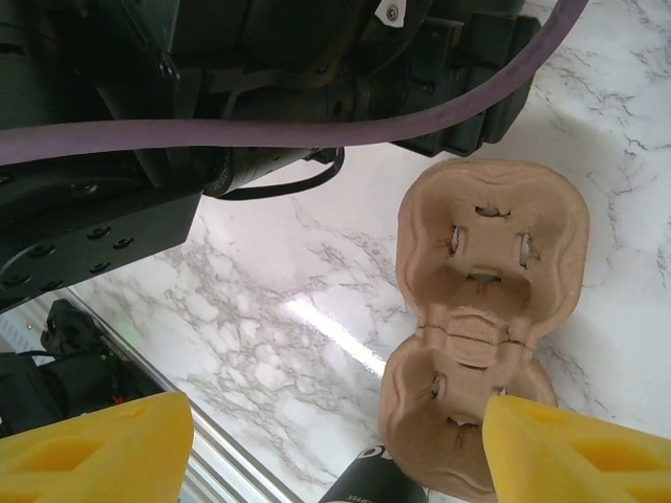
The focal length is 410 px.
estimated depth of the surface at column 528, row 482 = 2.9 in
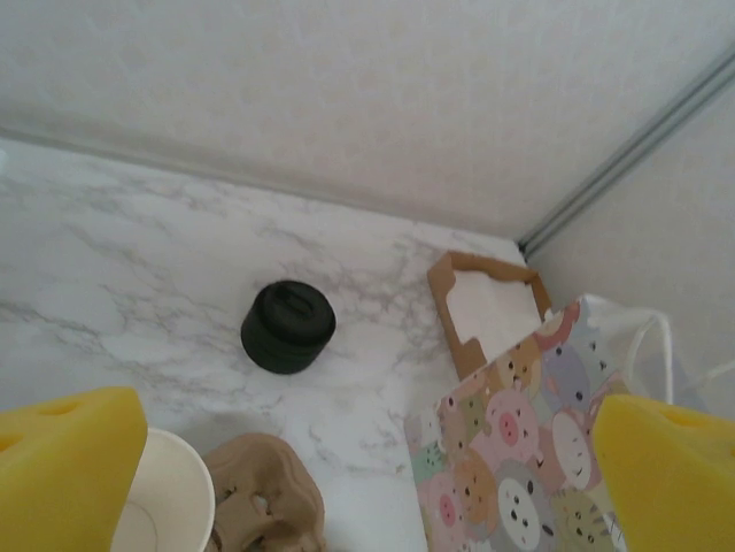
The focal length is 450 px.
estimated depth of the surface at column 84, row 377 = 15.1 in
